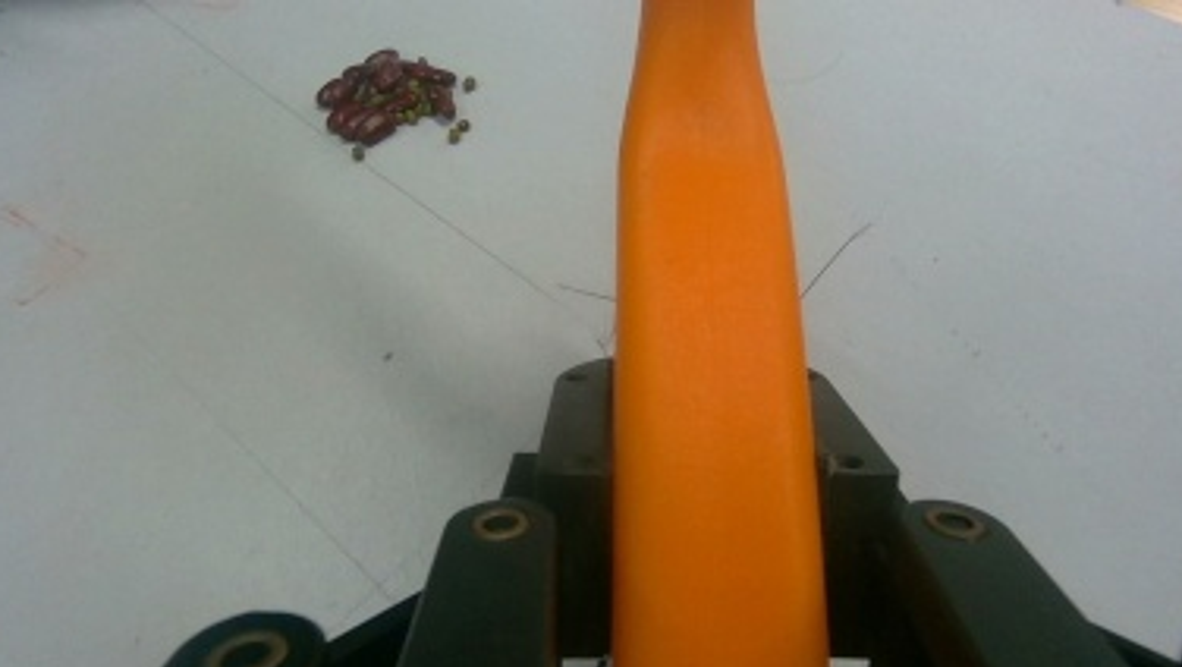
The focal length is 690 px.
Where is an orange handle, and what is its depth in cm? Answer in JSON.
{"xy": [721, 646], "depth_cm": 6.8}
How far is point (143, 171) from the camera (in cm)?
23.6
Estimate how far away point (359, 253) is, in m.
0.221
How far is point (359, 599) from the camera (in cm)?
16.5
